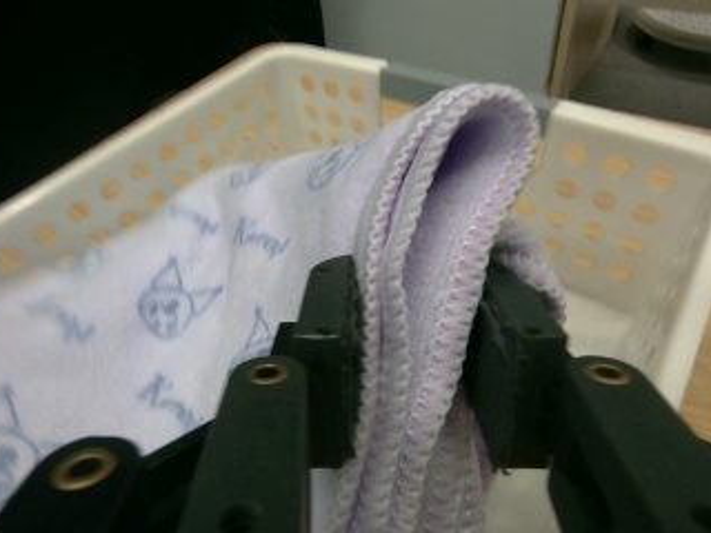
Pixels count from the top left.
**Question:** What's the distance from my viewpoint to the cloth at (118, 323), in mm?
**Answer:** It's 145 mm away.

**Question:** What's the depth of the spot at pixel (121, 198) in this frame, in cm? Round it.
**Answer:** The spot at pixel (121, 198) sits about 20 cm away.

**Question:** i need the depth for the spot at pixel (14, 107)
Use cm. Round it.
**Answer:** About 92 cm.

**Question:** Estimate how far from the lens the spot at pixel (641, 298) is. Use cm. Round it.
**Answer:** Roughly 19 cm from the viewpoint.

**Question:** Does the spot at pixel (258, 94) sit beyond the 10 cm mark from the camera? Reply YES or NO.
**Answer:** YES.

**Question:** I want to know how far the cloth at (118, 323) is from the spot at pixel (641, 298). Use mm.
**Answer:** About 192 mm.

